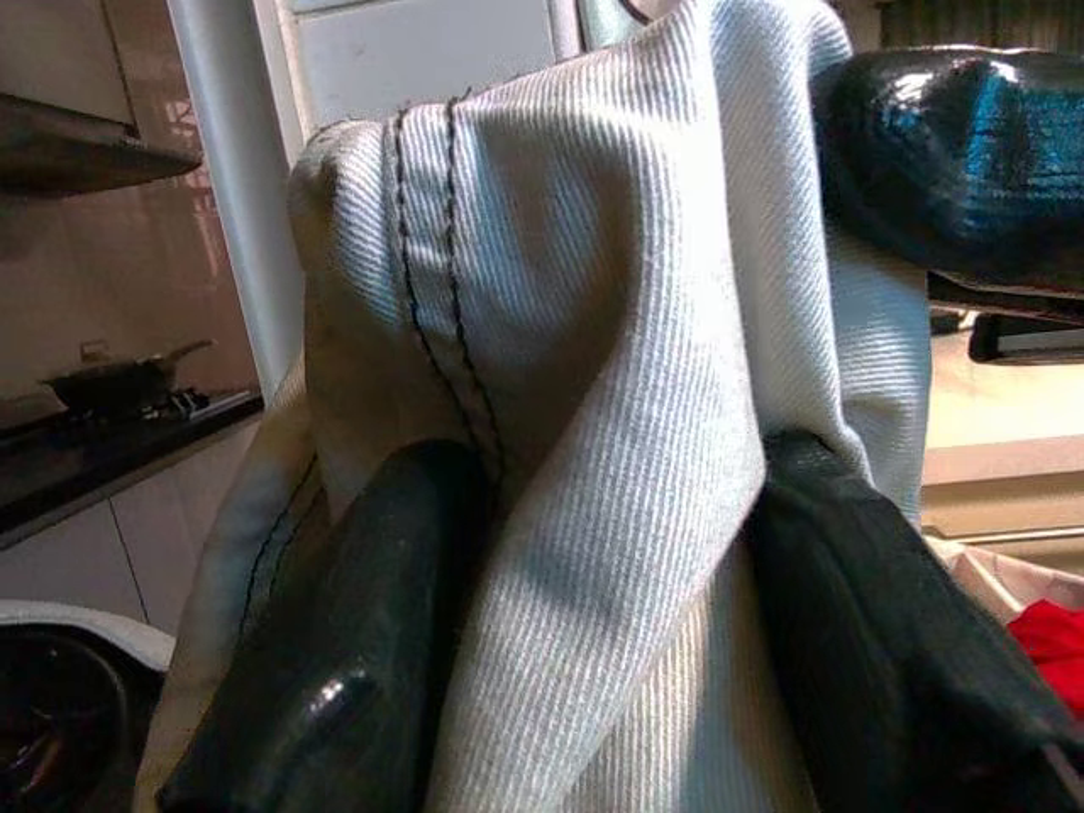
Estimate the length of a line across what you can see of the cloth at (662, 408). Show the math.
True size: about 8.5 cm
Edge pixels: (306, 377), (923, 432)
Apparent size = sqrt((923 - 306)^2 + (432 - 377)^2) = 619 px
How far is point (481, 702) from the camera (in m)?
0.063
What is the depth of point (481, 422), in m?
0.087
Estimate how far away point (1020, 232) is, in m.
0.074
